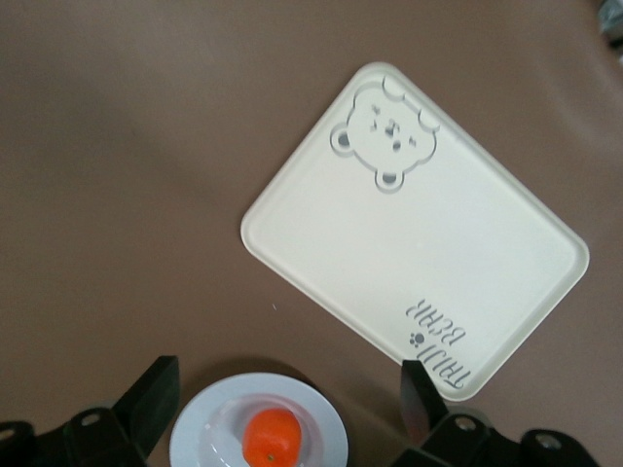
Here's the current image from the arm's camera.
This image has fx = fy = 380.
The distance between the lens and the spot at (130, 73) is 41.5 cm.
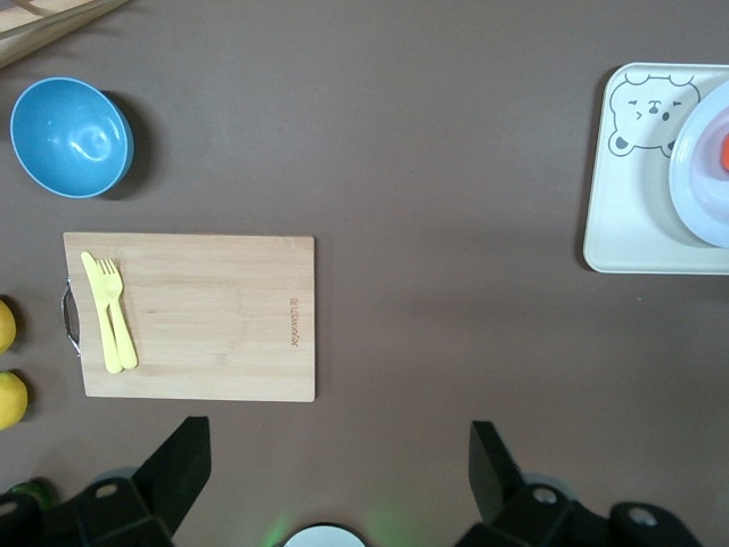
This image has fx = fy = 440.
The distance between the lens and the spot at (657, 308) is 62.1 cm.
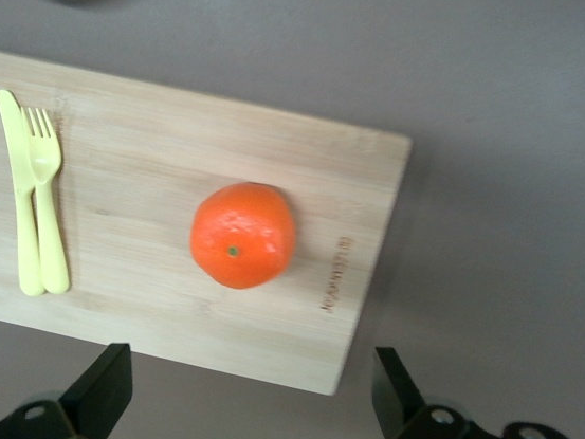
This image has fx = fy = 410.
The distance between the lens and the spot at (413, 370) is 37.6 cm.
